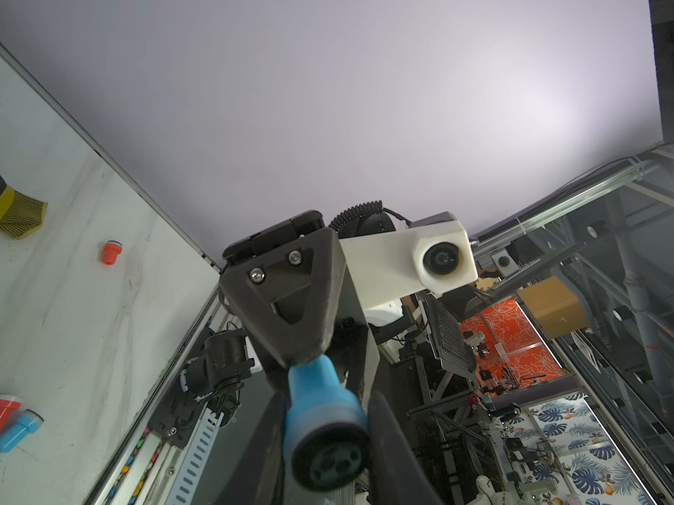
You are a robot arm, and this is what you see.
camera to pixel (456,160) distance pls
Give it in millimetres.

That's 611 millimetres.

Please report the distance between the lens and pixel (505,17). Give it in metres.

Approximately 0.49 metres.

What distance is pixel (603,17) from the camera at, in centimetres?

Roughly 48 centimetres from the viewpoint.

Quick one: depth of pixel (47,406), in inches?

14 inches or so.

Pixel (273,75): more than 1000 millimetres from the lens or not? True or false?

false

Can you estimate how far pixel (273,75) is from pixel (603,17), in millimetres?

About 571 millimetres.

